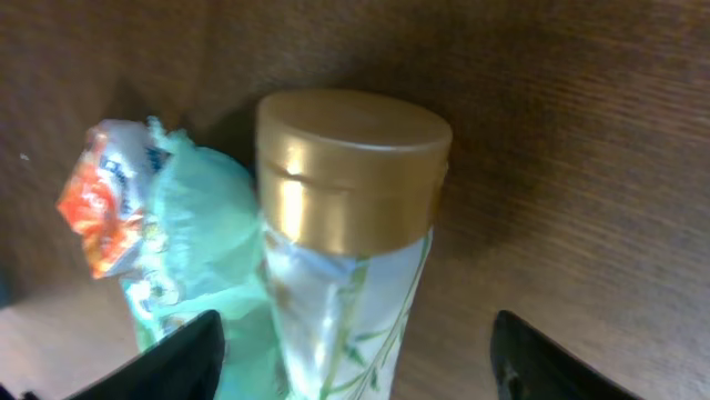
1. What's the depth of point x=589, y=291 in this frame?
10.3cm
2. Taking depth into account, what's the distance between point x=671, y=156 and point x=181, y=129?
17.7cm
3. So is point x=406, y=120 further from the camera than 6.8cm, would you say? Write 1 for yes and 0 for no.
1
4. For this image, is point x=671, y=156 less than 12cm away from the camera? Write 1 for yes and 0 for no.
1
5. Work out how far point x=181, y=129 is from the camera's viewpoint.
16.6cm
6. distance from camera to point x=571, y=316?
10.8cm
